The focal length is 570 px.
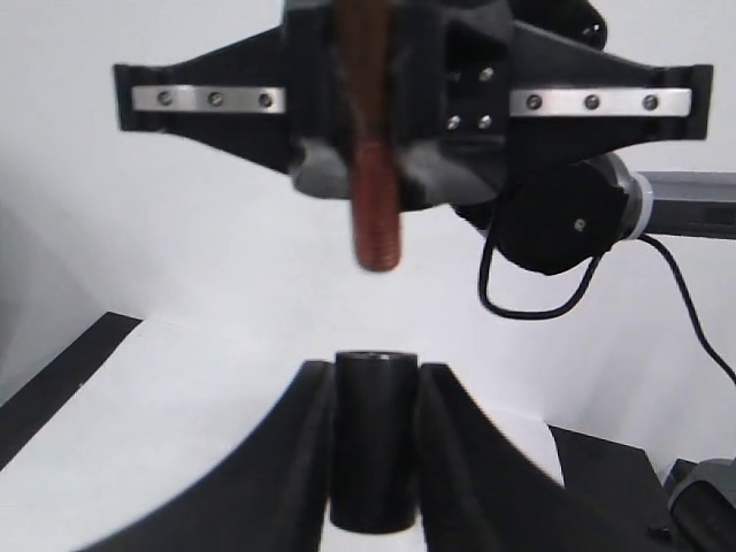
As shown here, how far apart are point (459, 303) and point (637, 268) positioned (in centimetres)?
20.9

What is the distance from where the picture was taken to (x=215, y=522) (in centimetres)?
6.3

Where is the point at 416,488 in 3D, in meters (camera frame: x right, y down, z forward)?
(0.009, 0.044, 0.106)

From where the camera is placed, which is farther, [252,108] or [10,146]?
[10,146]

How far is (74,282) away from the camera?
76.5cm

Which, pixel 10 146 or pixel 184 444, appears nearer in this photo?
pixel 184 444

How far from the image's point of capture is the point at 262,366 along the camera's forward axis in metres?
0.744

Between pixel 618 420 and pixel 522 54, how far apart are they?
743 mm

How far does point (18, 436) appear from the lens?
1.843 feet

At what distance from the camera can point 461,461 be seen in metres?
0.080

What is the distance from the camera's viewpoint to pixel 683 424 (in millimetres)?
757

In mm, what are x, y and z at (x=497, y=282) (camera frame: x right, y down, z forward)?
(157, 38, 693)

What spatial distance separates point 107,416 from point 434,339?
15.47 inches

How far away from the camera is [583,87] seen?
0.145 metres

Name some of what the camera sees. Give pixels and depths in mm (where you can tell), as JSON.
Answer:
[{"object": "black sleeve", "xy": [370, 455], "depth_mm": 103}, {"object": "copper bolt", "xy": [377, 236]}]

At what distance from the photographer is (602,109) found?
14.5 centimetres

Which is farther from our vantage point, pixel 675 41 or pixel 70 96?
pixel 70 96

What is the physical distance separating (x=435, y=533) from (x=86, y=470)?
0.553 m
